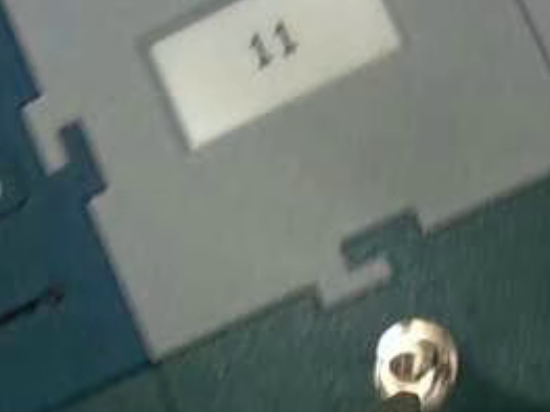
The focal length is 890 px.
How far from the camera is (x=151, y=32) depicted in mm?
201

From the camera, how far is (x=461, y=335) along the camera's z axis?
17.3 cm

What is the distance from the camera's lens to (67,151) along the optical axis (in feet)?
0.665

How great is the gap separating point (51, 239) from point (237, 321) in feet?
0.146

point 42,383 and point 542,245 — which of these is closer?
point 542,245

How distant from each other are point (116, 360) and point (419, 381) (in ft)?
0.210

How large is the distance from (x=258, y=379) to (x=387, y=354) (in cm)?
2.8

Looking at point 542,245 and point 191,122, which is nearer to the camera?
point 542,245

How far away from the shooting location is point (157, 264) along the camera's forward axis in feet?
0.635

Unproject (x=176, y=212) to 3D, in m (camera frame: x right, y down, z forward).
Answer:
(-0.019, 0.002, 0.194)

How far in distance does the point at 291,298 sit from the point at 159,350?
30 mm

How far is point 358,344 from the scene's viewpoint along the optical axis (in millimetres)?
179

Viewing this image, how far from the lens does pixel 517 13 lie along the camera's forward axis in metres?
0.177

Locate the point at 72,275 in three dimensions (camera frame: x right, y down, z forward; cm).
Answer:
(-4.1, 1.5, 19.9)

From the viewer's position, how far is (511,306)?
0.170 m

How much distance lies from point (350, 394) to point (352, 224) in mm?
34

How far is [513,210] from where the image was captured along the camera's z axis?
173 millimetres

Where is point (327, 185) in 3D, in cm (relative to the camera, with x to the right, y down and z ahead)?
(1.1, -0.4, 18.5)

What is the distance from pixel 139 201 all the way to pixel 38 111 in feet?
0.099

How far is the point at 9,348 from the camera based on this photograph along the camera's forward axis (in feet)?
0.659
